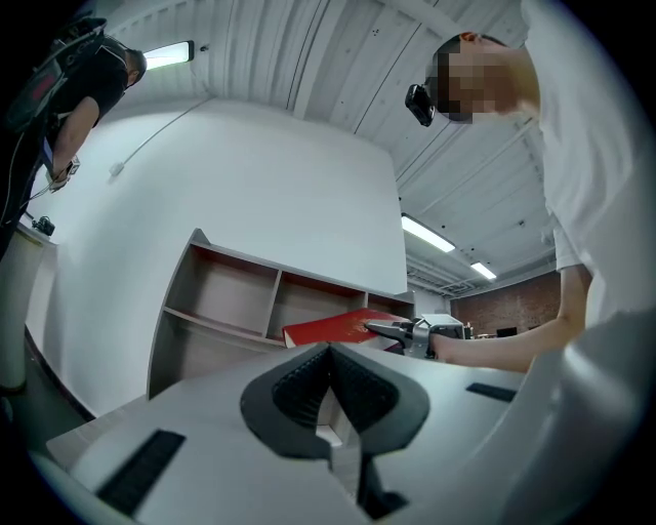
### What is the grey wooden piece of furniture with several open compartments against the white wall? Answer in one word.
Shelf

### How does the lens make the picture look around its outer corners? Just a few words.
Dark and rounded, like a fisheye

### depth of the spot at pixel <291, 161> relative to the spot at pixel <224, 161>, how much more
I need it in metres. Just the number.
0.161

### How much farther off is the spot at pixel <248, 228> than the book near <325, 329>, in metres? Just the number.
0.273

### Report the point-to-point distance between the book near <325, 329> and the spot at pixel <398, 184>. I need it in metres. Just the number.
2.113

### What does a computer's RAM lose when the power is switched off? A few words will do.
The data stored in it

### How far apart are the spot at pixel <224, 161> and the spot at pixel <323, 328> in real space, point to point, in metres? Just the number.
1.015

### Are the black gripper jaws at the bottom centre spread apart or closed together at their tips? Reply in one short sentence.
The jaws are closed together at their tips.

